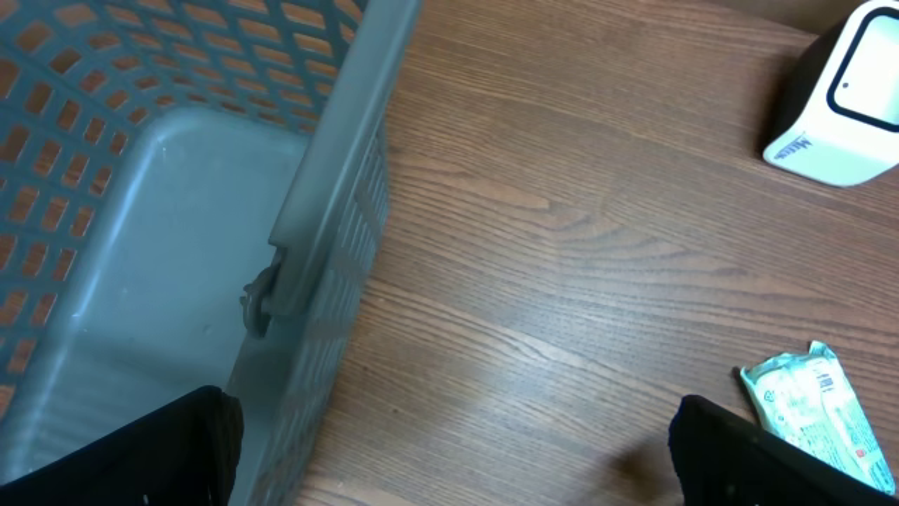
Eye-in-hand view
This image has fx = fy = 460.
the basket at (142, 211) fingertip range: 403 millimeters.
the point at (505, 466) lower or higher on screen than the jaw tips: Lower.
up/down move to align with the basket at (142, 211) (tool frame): 66 millimeters down.
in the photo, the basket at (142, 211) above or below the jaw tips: Above.
